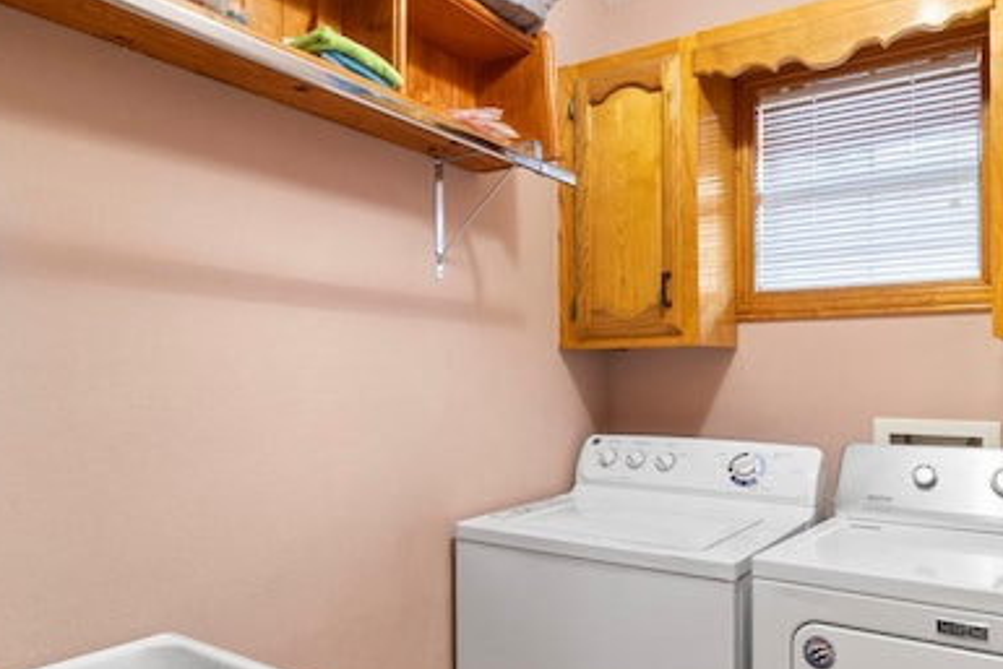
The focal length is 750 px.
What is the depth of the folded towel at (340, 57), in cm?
129.9
